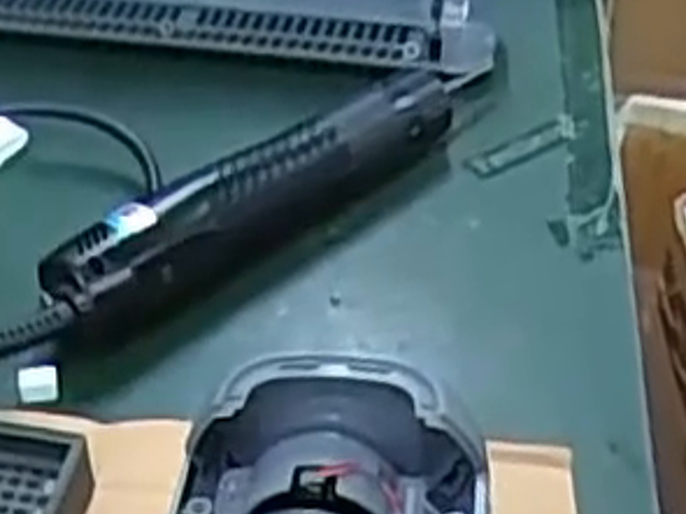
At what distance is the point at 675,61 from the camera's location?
1385mm

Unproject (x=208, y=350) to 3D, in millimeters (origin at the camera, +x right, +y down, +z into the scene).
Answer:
(-50, 34, 527)

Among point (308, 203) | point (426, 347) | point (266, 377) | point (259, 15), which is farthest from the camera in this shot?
point (259, 15)

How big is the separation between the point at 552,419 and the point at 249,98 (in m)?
0.255

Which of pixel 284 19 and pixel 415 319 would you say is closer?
pixel 415 319

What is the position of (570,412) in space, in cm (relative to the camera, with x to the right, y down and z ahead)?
(7.7, 5.3, 50.2)

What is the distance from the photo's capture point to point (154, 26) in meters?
0.713

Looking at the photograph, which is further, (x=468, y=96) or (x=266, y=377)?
(x=468, y=96)

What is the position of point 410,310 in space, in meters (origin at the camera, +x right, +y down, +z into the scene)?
(0.025, 0.020, 0.541)

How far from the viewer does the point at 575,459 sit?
1.577 feet

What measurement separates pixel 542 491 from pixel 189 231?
0.160m

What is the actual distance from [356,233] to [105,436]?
0.501 feet

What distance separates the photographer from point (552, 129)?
645 mm

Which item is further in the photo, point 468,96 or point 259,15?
point 259,15

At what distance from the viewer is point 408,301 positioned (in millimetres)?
546

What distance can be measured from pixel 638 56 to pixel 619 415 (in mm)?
892

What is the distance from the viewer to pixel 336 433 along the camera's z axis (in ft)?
1.356

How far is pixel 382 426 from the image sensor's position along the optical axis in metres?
0.415

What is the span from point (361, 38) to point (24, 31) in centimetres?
17.1

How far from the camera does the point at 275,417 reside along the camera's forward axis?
415 mm

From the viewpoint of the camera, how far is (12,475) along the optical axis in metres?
0.447

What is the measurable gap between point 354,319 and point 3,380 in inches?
5.15

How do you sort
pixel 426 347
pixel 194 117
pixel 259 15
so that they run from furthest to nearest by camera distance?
pixel 259 15 > pixel 194 117 > pixel 426 347
